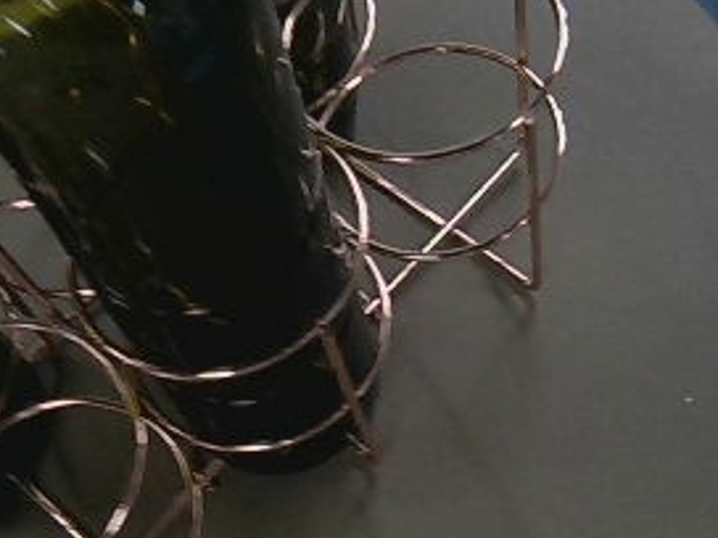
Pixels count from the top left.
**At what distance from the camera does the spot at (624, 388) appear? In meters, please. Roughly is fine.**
0.45 m

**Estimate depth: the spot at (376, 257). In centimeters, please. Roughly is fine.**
50 cm

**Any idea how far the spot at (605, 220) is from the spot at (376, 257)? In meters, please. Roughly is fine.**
0.09 m

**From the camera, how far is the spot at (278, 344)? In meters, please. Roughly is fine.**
0.39 m

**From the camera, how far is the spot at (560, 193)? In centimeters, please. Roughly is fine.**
50 cm

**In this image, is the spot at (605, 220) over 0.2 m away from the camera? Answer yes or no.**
yes

